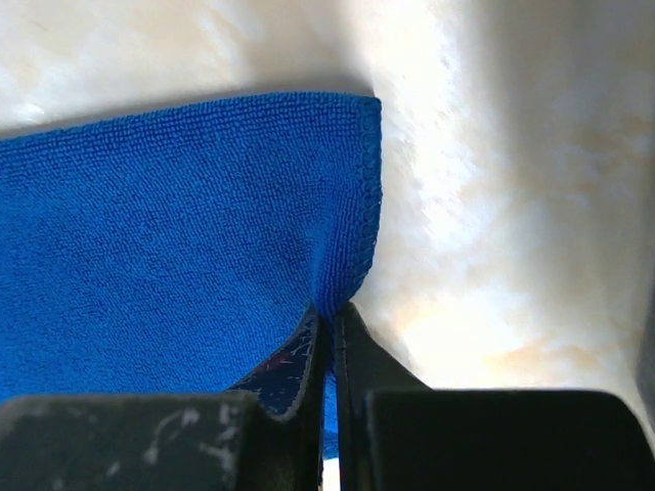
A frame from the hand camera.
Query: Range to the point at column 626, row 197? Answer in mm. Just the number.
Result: 136
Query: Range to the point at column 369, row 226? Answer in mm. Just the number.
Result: 132
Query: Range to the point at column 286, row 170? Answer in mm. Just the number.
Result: 125
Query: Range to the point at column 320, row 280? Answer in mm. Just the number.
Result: 135
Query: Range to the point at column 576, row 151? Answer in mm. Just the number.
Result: 128
